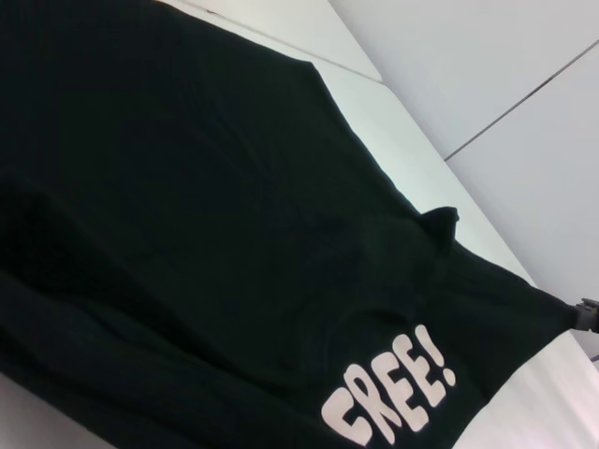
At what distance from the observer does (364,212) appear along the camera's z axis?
50.7cm

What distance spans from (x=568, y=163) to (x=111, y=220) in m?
0.80

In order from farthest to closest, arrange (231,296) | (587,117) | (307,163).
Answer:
(587,117), (307,163), (231,296)

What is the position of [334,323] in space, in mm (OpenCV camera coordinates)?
(27, 64, 380)

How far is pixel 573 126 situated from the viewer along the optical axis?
88.3 centimetres

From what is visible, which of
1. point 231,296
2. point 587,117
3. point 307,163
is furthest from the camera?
point 587,117

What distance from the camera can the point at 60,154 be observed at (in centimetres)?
29.6

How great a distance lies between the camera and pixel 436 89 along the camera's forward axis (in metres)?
0.98

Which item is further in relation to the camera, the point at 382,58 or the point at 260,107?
the point at 382,58

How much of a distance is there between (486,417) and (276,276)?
0.24m

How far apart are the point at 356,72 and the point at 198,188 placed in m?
0.58

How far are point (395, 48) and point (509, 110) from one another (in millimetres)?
227

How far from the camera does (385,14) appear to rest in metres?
1.01

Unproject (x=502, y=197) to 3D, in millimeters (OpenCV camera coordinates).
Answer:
(343, -50, 944)

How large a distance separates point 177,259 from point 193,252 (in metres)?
0.01

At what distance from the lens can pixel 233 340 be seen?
0.30m

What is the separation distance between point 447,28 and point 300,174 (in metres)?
0.62

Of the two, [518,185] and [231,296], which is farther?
[518,185]

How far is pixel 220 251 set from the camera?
1.125ft

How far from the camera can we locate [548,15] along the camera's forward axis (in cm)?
88.2

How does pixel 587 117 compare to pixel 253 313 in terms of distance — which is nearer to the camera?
pixel 253 313

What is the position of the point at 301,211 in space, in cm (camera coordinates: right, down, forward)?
(0.6, -1.2, 43.7)

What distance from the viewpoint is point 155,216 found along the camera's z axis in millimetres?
320
